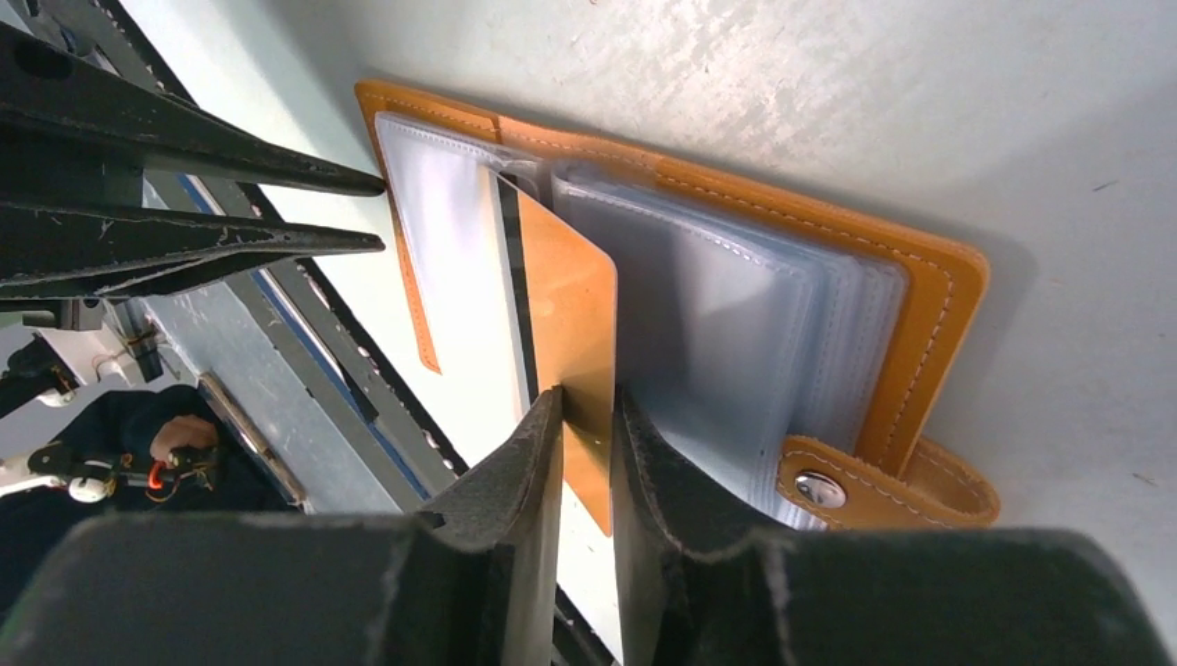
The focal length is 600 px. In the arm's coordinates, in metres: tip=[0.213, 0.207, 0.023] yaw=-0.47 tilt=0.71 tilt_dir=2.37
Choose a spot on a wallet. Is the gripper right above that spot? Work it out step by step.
Wallet: pixel (611, 267)
Spot straight below the gripper: (624, 368)
Error right in the picture: about 0.009 m (measured parallel to the ground, though from here the point appears left of the landing spot)
Error up in the picture: about 0.045 m
Picture right, in the arm's axes = (cos(yaw), sin(yaw)) = (cos(-0.47), sin(-0.47)) = (0.892, -0.453)
Picture up, in the arm's axes = (-sin(yaw), cos(yaw)) = (0.453, 0.892)
Move = error right * picture right + error up * picture up = 0.009 * (0.892, -0.453) + 0.045 * (0.453, 0.892) = (0.028, 0.036) m
Goal = tip + move = (0.213, 0.207) + (0.028, 0.036) = (0.241, 0.243) m
Length of the move = sqrt(0.028^2 + 0.036^2) = 0.046 m
Lined up (within 0.02 m)? 0.046 >= 0.02, so no
